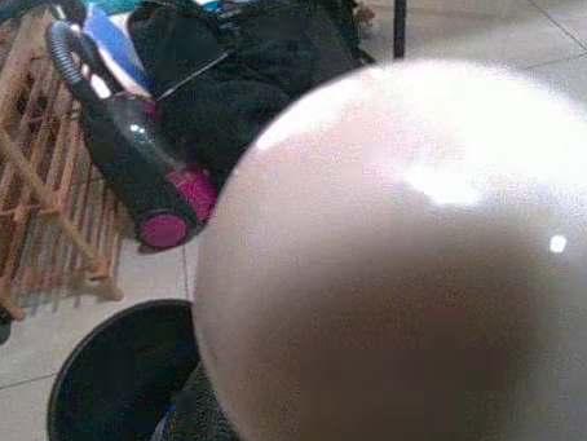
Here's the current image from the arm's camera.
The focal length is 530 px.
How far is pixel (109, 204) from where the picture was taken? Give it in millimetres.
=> 1112 millimetres or so.
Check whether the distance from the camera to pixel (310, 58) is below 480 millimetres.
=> no
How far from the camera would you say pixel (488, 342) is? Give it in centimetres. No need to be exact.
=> 5 centimetres.
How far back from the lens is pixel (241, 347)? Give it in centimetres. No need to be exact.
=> It's 6 centimetres away.
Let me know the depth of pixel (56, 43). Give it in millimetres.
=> 918 millimetres or so.
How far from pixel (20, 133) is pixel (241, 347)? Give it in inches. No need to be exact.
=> They're about 42 inches apart.
